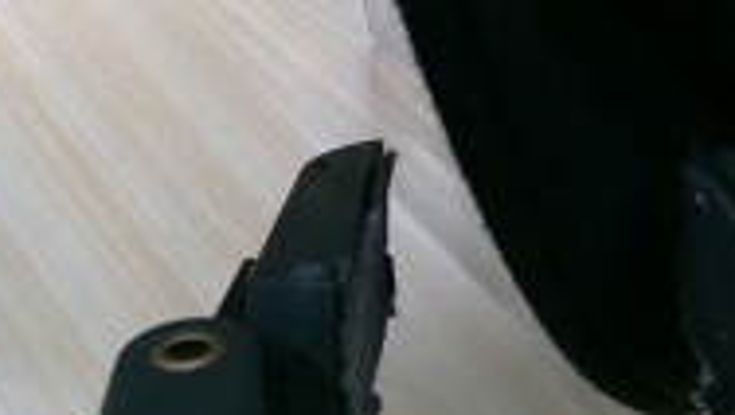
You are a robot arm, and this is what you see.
Taking the surface at (228, 393) as the reference, how far behind it is the surface at (127, 185) in depth?
A: 19.1 cm
B: 41.9 cm
A: 19.1 cm

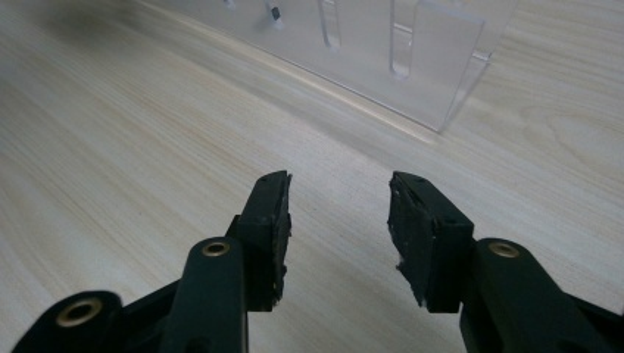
Taking the surface at (351, 272) as the reference, how far behind it is the surface at (292, 15) in depth?
A: 2.8 cm
B: 5.2 cm
A: 2.8 cm

